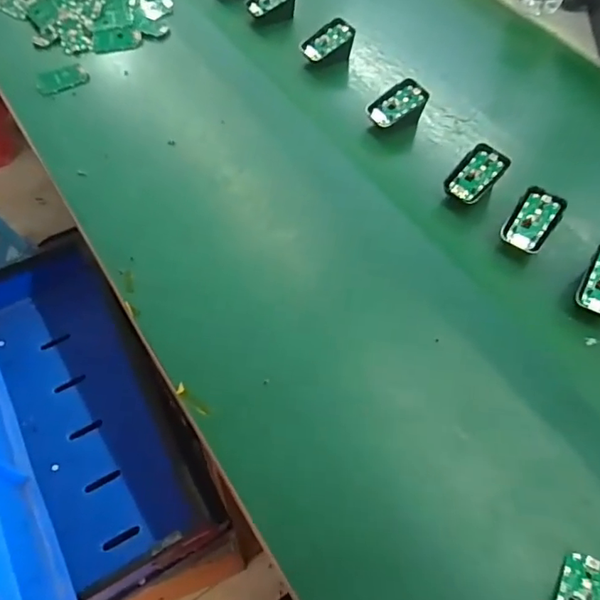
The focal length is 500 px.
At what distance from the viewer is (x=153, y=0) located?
0.728 meters

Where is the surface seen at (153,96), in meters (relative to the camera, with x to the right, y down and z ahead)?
(-0.187, -0.261, 0.643)

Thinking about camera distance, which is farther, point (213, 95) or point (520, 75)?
point (520, 75)

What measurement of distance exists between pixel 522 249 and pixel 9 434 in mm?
582

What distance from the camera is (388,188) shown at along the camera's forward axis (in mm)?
614

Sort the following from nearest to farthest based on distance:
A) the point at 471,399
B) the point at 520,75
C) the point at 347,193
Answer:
the point at 471,399 → the point at 347,193 → the point at 520,75

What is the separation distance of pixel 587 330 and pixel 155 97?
569 mm

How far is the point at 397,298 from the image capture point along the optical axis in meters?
0.604

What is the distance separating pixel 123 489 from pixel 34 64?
56.2 cm

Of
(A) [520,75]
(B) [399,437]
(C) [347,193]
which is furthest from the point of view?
(A) [520,75]

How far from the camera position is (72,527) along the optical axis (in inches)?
23.52

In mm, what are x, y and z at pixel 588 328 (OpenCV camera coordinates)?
(284, 28, 495)

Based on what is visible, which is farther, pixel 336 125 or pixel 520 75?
pixel 520 75

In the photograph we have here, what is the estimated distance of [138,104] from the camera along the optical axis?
2.079ft

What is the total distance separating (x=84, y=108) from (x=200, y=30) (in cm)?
21.1

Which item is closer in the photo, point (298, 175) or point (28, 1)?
point (298, 175)

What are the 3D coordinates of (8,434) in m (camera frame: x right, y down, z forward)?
(-0.320, 0.148, 0.550)

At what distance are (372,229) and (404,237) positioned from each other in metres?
0.044

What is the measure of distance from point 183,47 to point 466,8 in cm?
90.9

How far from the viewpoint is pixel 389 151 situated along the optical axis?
2.044 feet

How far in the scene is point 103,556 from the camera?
0.575 meters

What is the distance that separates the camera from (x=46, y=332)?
2.384 ft

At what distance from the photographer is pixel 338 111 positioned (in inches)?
25.60
